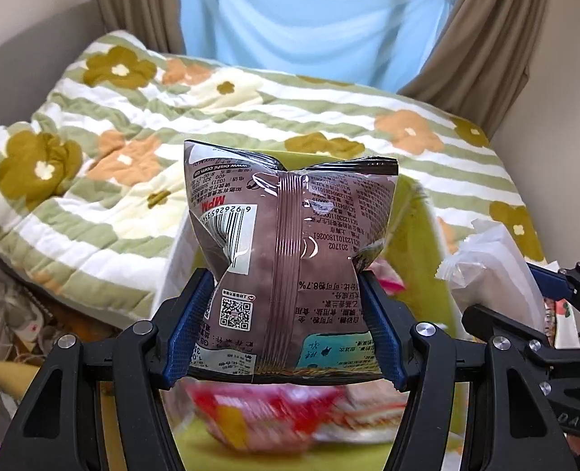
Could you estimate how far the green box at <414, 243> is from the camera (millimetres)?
I'd say 306 millimetres.
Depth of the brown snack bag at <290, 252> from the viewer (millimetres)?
The camera is 95 millimetres from the brown snack bag at <290, 252>.
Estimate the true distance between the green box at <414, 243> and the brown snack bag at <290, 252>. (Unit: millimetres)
That's roughly 257 millimetres.
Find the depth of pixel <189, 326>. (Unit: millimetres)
86 millimetres.
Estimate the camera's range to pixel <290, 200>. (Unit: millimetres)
Looks like 100 millimetres.
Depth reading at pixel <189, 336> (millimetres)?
It's 84 millimetres away.
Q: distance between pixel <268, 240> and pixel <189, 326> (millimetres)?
It comes to 40 millimetres.
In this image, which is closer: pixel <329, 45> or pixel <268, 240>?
Pixel <268, 240> is closest.
